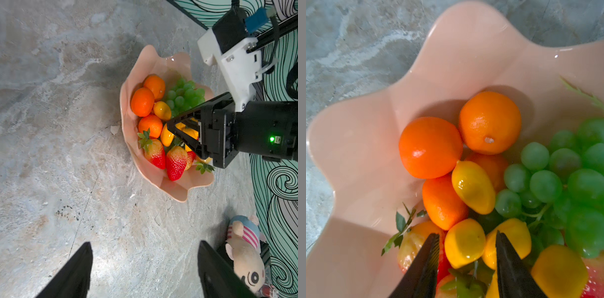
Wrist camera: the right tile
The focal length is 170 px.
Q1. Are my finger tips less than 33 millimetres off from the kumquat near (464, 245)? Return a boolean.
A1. true

